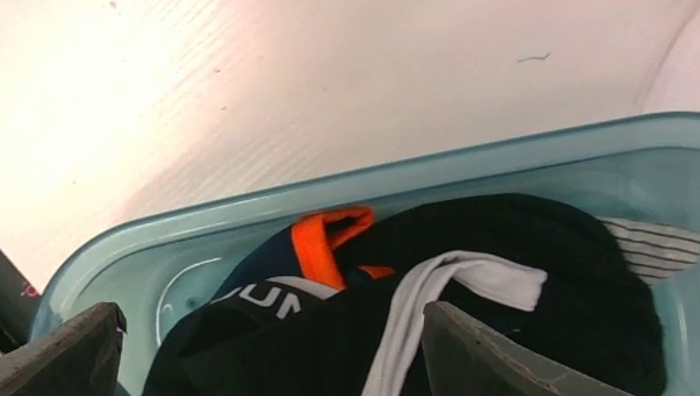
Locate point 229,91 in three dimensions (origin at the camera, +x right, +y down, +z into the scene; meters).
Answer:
(-0.069, -0.060, 0.334)

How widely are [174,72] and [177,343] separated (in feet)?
0.525

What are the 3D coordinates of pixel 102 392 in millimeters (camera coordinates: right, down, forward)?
(-55, 43, 123)

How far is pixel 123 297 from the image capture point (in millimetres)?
336

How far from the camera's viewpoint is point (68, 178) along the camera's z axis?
334 mm

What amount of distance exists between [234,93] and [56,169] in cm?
11.6

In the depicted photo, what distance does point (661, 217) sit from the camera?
0.329 metres

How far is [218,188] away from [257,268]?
0.202 ft

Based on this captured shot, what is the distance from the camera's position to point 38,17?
0.324 metres

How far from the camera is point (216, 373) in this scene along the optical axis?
0.781ft

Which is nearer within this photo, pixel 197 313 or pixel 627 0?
pixel 197 313

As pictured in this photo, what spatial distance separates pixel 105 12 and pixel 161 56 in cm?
4.0

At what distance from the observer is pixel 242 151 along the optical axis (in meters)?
0.337

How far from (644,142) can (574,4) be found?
0.115 metres

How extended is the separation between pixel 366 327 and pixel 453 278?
0.146 feet

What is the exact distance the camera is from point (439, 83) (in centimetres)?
33.8

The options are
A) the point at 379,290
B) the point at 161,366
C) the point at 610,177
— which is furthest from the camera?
the point at 610,177

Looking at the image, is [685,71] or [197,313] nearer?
[197,313]

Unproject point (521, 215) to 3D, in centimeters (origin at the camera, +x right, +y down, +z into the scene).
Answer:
(8.0, 0.9, 29.2)

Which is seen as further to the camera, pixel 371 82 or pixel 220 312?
pixel 371 82

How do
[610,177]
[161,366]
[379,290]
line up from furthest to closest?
[610,177] > [379,290] > [161,366]

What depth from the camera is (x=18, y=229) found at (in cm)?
33.5

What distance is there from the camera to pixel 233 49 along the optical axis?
13.05 inches
